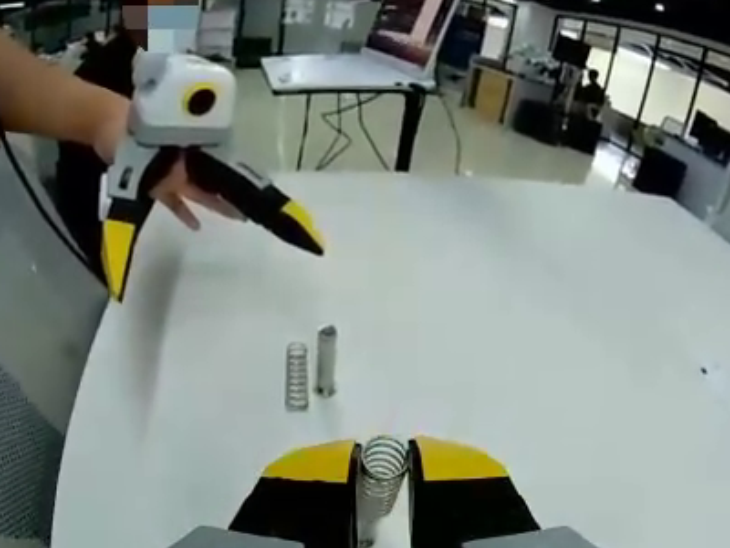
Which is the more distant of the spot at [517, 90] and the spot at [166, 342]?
the spot at [517, 90]

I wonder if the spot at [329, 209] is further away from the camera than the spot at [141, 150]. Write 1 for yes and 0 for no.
1

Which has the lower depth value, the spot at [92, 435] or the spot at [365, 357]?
the spot at [92, 435]

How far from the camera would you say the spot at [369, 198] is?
0.539 meters

